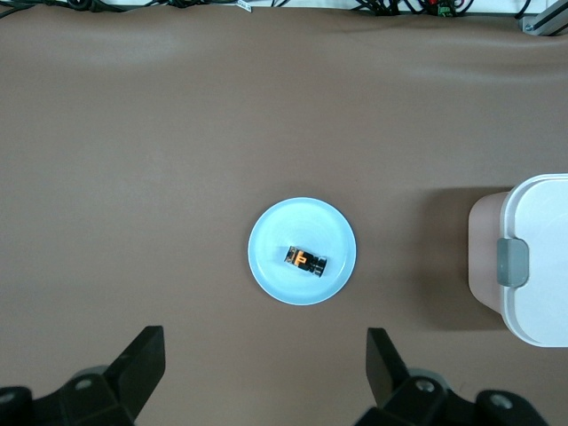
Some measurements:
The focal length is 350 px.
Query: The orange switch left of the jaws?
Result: No.
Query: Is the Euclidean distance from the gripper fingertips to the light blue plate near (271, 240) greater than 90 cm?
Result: No.
